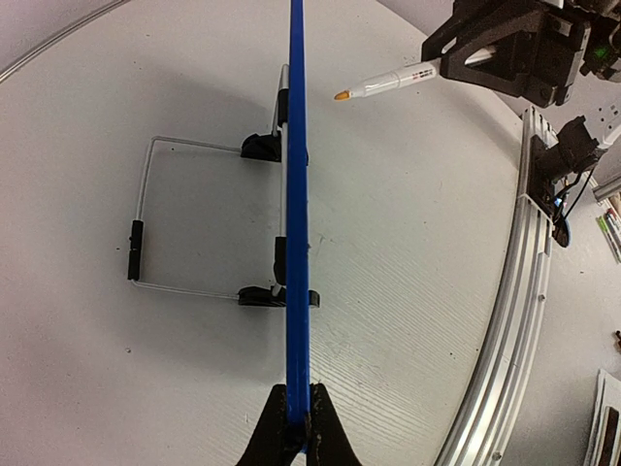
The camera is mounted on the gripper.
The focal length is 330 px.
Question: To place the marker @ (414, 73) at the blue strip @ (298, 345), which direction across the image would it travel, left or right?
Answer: left

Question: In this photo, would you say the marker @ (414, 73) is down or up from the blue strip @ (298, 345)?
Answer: up

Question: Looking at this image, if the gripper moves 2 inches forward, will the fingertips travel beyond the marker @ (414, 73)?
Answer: no

